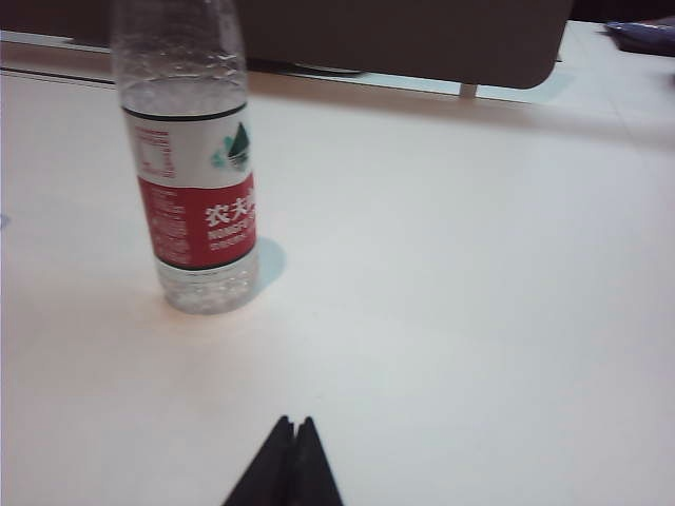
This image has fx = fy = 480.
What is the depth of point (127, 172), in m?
0.453
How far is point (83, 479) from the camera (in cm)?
21.4
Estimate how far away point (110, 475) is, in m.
0.216
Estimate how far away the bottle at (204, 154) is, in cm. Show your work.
Real size ≈ 5.7 cm
Opposite edges: (135, 159), (248, 151)
Size in the image = √((248 − 135)² + (159 − 151)²) = 113 px
Distance = focal length × real size / size in the image = 480 × 5.7 / 113 = 24.2 cm
